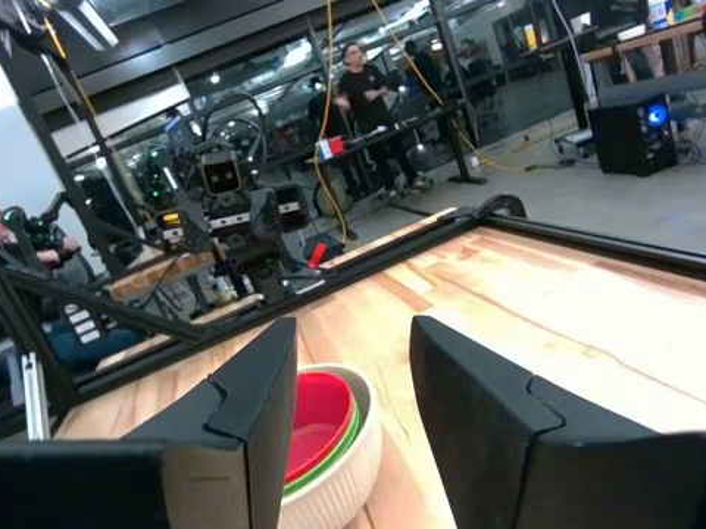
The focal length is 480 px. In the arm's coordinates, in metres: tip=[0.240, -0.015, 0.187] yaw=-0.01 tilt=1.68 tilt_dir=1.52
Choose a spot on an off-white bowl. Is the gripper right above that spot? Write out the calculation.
Off-white bowl: pixel (324, 506)
Going straight down, the gripper lands: below the image
Error right in the image: about -0.073 m
Error up in the image: about 0.146 m
Image right, in the arm's axes = (cos(yaw), sin(yaw)) = (cos(-0.01), sin(-0.01)) = (1.000, -0.010)
Image up, in the arm's axes = (-sin(yaw), cos(yaw)) = (0.010, 1.000)
Move = error right * image right + error up * image up = -0.073 * (1.000, -0.010) + 0.146 * (0.010, 1.000) = (-0.072, 0.147) m
Target = tip + move = (0.240, -0.015) + (-0.072, 0.147) = (0.168, 0.132) m
Distance to move = sqrt((-0.072)^2 + 0.147^2) = 0.164 m
Lined up (within 0.02 m)? 0.164 >= 0.02, so no
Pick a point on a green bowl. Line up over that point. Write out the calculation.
Green bowl: pixel (305, 479)
Going straight down, the gripper lands: below the image
Error right in the image: about -0.079 m
Error up in the image: about 0.151 m
Image right, in the arm's axes = (cos(yaw), sin(yaw)) = (cos(-0.01), sin(-0.01)) = (1.000, -0.010)
Image up, in the arm's axes = (-sin(yaw), cos(yaw)) = (0.010, 1.000)
Move = error right * image right + error up * image up = -0.079 * (1.000, -0.010) + 0.151 * (0.010, 1.000) = (-0.077, 0.152) m
Target = tip + move = (0.240, -0.015) + (-0.077, 0.152) = (0.163, 0.137) m
Distance to move = sqrt((-0.077)^2 + 0.152^2) = 0.170 m
Already lined up (within 0.02 m)? 0.170 >= 0.02, so no
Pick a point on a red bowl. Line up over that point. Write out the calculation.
Red bowl: pixel (324, 391)
Going straight down, the gripper lands: below the image
Error right in the image: about -0.061 m
Error up in the image: about 0.233 m
Image right, in the arm's axes = (cos(yaw), sin(yaw)) = (cos(-0.01), sin(-0.01)) = (1.000, -0.010)
Image up, in the arm's axes = (-sin(yaw), cos(yaw)) = (0.010, 1.000)
Move = error right * image right + error up * image up = -0.061 * (1.000, -0.010) + 0.233 * (0.010, 1.000) = (-0.059, 0.234) m
Target = tip + move = (0.240, -0.015) + (-0.059, 0.234) = (0.181, 0.219) m
Distance to move = sqrt((-0.059)^2 + 0.234^2) = 0.241 m
Already lined up (within 0.02 m)? 0.241 >= 0.02, so no
